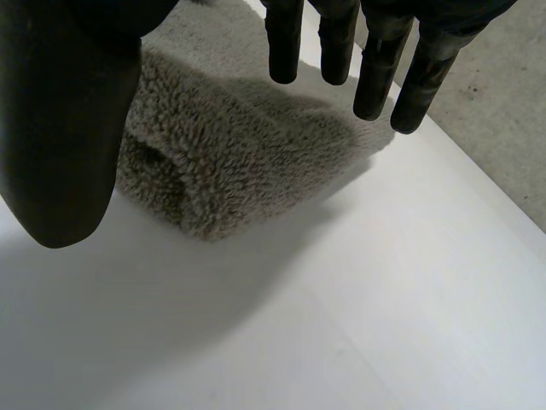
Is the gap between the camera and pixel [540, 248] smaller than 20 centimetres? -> no
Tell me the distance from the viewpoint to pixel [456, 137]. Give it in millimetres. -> 584 millimetres
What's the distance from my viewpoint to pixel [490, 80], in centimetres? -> 53.6 centimetres
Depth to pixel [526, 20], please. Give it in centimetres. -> 49.3 centimetres
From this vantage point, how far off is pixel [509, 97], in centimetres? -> 52.7 centimetres
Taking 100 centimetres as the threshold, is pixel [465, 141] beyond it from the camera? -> no
